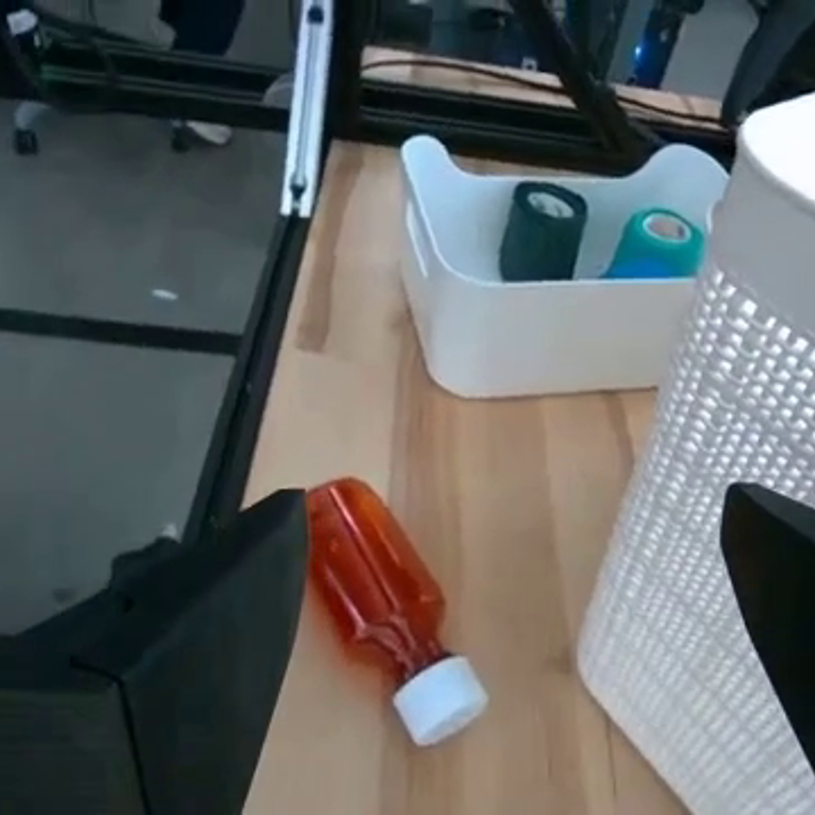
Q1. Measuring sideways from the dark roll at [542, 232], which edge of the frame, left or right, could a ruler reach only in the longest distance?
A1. Left

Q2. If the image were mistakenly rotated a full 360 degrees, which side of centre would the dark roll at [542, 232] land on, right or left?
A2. Right

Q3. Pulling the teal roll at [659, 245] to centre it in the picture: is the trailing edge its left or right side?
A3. Right

